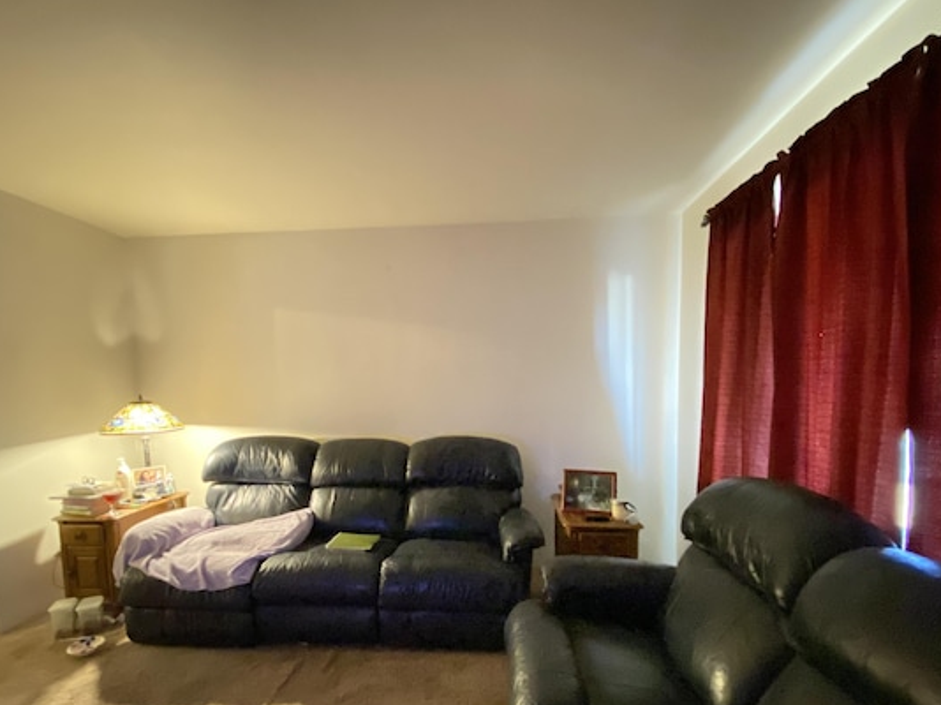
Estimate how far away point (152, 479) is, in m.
3.21
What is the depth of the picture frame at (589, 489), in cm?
279.3
